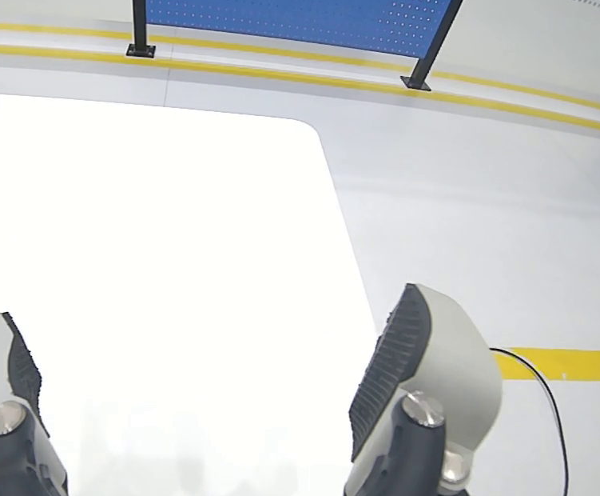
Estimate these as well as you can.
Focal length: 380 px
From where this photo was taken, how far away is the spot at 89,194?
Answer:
Somewhere near 32.5 centimeters.
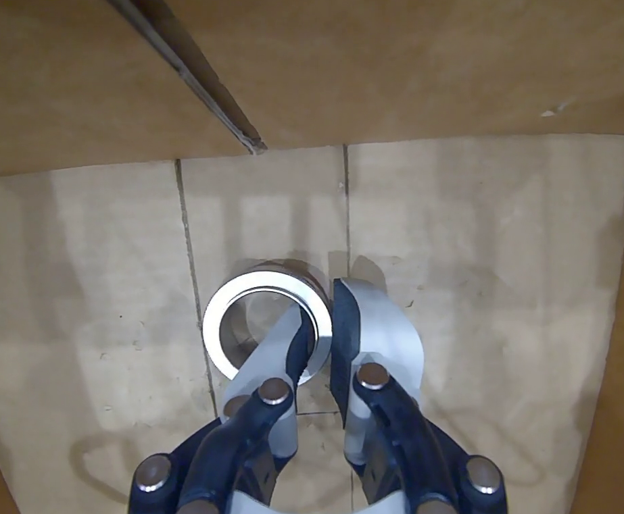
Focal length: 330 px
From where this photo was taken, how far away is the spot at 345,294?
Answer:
Somewhere near 11.2 centimeters.
